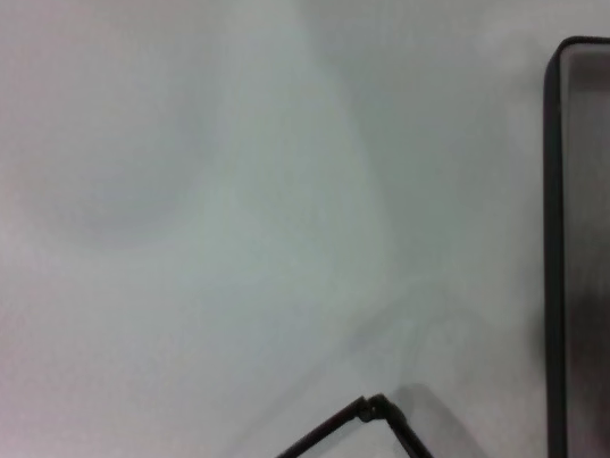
1. What's the camera depth reading for the spot at pixel (439, 8), in millimeters?
262mm
2. How far is the spot at pixel (393, 263) away from the spot at pixel (50, 27), in millimeters?
152mm
3. Between the spot at pixel (428, 371) and the spot at pixel (439, 8), what's the distance, in millimeters?
135mm
4. What distance is the spot at pixel (63, 96) from the camera at, in millimeters?
252mm
5. How far away does the spot at pixel (303, 159) sit from the point where this was shot, in millimeters?
245mm
6. What is the direct line distance between the spot at pixel (63, 96) and the spot at pixel (339, 64), in millimeters?
100mm
